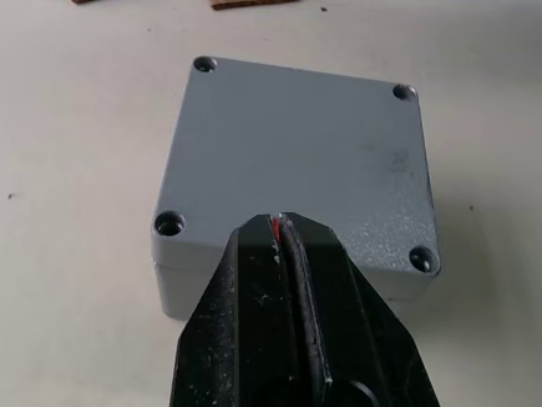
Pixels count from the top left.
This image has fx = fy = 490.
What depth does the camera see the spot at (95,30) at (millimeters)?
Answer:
About 245 millimeters from the camera.
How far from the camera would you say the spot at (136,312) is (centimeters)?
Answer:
About 16.9 centimeters.
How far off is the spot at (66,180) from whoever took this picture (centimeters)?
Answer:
It's 19.3 centimeters away.
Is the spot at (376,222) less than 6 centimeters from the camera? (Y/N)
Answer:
N.
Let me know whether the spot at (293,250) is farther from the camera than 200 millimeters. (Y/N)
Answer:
N.
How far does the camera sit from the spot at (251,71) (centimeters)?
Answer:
About 16.4 centimeters from the camera.
